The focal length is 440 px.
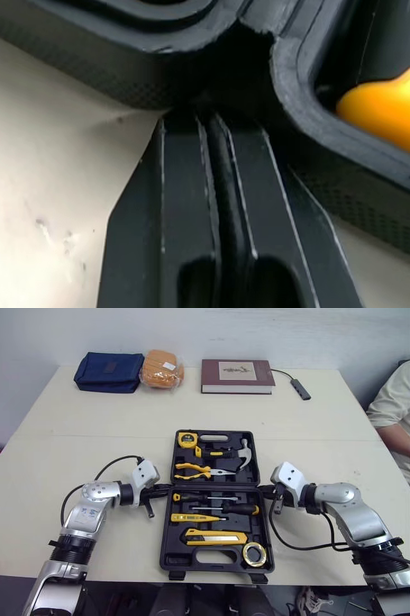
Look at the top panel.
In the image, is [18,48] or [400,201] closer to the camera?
[400,201]

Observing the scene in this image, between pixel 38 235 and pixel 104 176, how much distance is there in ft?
0.057

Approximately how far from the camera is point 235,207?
62mm

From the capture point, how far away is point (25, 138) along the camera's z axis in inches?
3.72

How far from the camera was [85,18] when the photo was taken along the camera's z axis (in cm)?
7.4

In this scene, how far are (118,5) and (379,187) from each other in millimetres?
52

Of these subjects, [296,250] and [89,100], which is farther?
[89,100]

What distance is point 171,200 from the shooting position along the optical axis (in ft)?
0.202

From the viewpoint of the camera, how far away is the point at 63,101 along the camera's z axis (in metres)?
0.099

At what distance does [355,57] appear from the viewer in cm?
8.7

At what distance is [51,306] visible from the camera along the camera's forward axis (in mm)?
82

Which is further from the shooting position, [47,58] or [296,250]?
[47,58]

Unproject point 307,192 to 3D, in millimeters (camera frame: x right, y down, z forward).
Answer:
(15, 6, 66)

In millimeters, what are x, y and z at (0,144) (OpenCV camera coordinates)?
(-44, -2, 93)

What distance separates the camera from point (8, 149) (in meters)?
0.093

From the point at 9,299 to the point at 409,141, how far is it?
0.077 metres

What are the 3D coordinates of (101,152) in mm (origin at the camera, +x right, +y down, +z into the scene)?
(-23, 0, 95)

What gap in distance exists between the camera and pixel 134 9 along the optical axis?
0.072 meters

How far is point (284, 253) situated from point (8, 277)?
0.055 meters

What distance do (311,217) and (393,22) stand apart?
4.6 cm

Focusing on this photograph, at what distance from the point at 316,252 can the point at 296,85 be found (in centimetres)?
2.7
